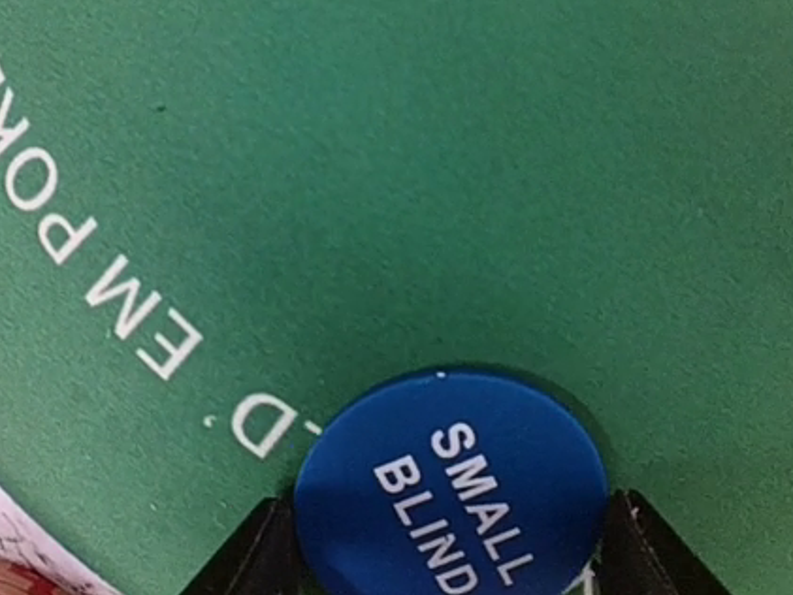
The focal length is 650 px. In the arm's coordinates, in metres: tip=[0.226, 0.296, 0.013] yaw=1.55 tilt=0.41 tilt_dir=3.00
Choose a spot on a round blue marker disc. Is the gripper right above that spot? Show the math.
Round blue marker disc: at (454, 499)
Spot straight below the gripper: (451, 530)
Gap right in the image ≈ 0.001 m
Gap up in the image ≈ 0.008 m
Image right, in the arm's axes = (cos(yaw), sin(yaw)) = (cos(1.55), sin(1.55)) = (0.021, 1.000)
Image up, in the arm's axes = (-sin(yaw), cos(yaw)) = (-1.000, 0.021)
Move = gap right · image right + gap up · image up = 0.001 · (0.021, 1.000) + 0.008 · (-1.000, 0.021) = (-0.008, 0.001) m
Target = tip + move = (0.226, 0.296) + (-0.008, 0.001) = (0.218, 0.297) m
Length of the move = √((-0.008)² + 0.001²) = 0.008 m
Lined up (within 0.02 m)? 0.008 < 0.02, so yes
